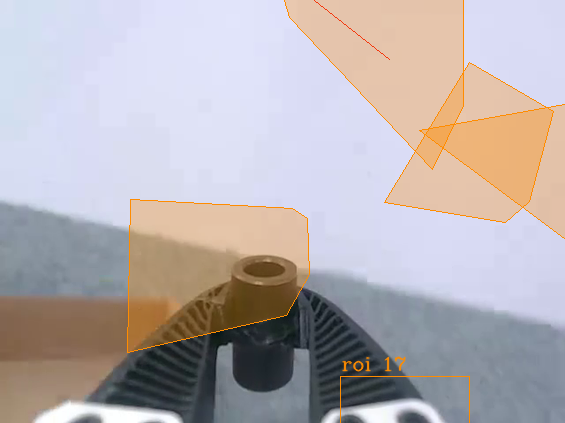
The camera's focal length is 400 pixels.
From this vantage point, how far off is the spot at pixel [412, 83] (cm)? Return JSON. {"answer_cm": 35.8}
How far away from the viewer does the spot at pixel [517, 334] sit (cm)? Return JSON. {"answer_cm": 39.8}
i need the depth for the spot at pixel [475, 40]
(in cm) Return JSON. {"answer_cm": 34.6}
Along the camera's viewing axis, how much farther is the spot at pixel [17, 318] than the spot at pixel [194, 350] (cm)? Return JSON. {"answer_cm": 13.8}
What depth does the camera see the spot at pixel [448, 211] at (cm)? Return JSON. {"answer_cm": 40.4}
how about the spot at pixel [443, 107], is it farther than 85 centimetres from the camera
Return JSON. {"answer": false}
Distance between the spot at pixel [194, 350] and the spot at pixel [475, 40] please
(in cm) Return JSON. {"answer_cm": 36.2}
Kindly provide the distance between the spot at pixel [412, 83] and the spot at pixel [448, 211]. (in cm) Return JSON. {"answer_cm": 13.5}
